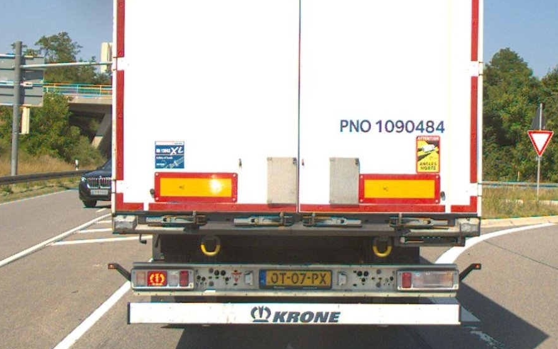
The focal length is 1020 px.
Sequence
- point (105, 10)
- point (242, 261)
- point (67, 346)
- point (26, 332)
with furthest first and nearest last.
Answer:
point (242, 261)
point (26, 332)
point (67, 346)
point (105, 10)

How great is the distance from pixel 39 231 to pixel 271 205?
49.6 ft

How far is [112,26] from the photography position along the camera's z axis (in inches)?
271

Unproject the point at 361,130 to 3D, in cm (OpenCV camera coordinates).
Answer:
(59, -30, 726)

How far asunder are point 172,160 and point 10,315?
11.5 ft

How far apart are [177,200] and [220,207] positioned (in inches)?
11.8

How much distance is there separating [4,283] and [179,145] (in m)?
5.94

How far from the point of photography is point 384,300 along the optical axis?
9383 millimetres

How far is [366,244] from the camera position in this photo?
897 cm

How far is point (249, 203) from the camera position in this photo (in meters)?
6.96

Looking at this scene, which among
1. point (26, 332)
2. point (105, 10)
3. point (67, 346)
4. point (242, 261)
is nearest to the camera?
point (105, 10)

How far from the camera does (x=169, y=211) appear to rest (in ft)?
22.9

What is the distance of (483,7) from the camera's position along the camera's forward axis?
6.99 m

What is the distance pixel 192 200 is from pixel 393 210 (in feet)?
4.53

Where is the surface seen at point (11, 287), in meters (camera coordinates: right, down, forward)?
(-3.18, 1.28, 12.14)

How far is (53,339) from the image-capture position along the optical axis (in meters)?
8.74

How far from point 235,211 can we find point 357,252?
252 centimetres

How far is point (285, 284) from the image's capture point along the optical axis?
7.35 m

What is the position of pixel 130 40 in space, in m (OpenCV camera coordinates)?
(-1.03, -0.89, 7.08)

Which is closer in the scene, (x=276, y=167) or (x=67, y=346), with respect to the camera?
(x=276, y=167)

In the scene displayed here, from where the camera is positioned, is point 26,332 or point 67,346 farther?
point 26,332

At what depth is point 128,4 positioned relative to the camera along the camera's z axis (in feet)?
22.9
